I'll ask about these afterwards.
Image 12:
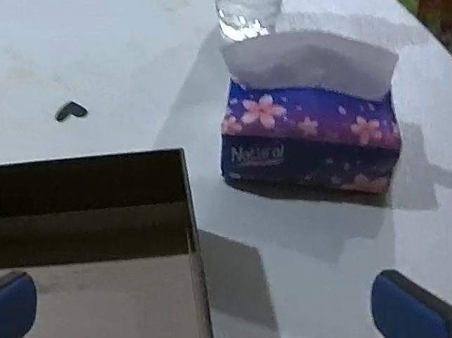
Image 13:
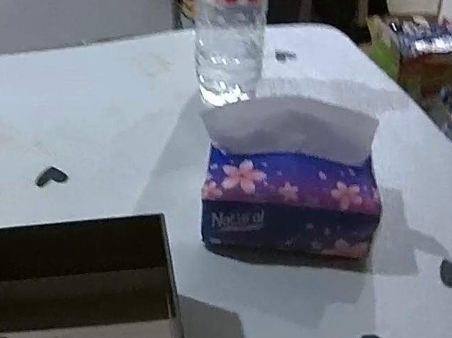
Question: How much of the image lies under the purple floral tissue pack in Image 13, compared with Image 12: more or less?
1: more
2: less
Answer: 2

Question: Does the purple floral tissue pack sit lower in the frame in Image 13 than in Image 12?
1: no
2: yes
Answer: 2

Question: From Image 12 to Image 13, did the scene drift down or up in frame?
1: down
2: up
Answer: 1

